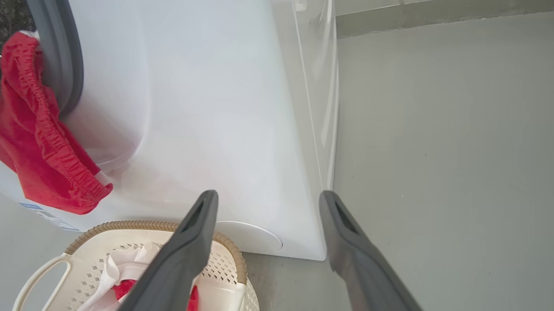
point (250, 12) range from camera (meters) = 0.132
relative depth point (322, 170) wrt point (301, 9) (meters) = 0.130
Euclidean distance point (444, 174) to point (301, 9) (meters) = 0.391
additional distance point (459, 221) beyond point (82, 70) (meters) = 0.185
